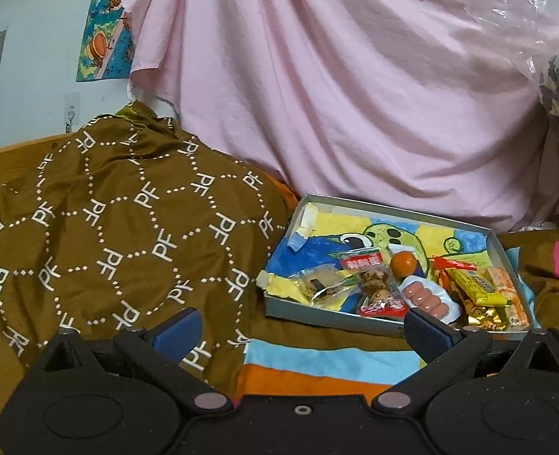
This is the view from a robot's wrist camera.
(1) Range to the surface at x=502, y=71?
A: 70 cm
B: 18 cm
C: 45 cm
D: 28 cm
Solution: C
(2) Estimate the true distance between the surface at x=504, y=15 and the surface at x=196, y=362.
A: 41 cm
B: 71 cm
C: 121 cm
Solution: B
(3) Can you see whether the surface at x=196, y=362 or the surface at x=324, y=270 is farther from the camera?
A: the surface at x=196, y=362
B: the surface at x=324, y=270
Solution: B
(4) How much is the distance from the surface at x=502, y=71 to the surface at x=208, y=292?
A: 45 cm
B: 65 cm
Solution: B
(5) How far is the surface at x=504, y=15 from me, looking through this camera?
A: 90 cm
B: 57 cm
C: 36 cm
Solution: C
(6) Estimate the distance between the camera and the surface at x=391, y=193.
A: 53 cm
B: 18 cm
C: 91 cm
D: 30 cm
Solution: A
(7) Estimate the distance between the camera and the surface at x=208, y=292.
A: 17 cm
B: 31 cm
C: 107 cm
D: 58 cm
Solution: B
